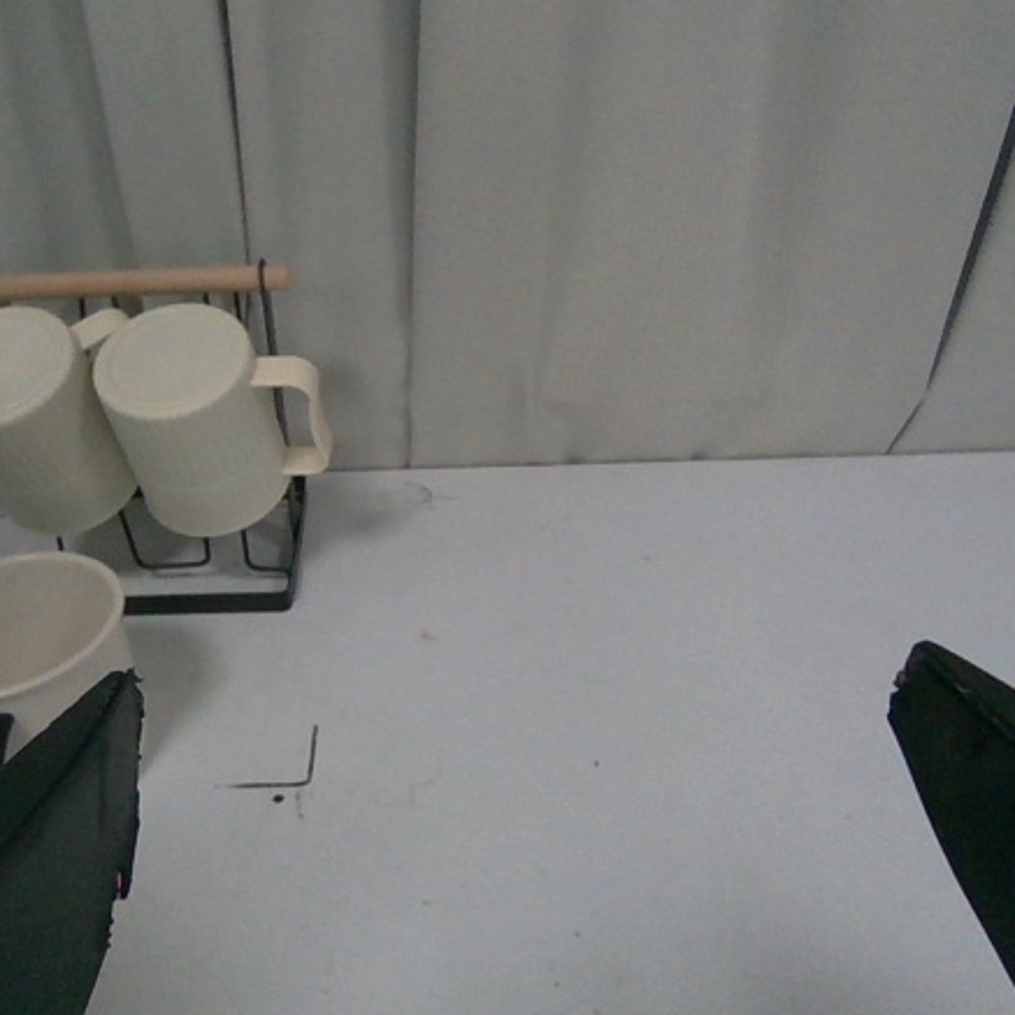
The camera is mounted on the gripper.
Query: I need the width of the cup at column 184, row 386.
Result: I'd put it at 3.8 inches.
Query: Report the depth value at the cup at column 184, row 386.
Result: Roughly 16.5 inches from the viewpoint.
Query: Find the distance between the small white mug at column 3, row 382 and the camera.
Result: Roughly 16.6 inches from the viewpoint.
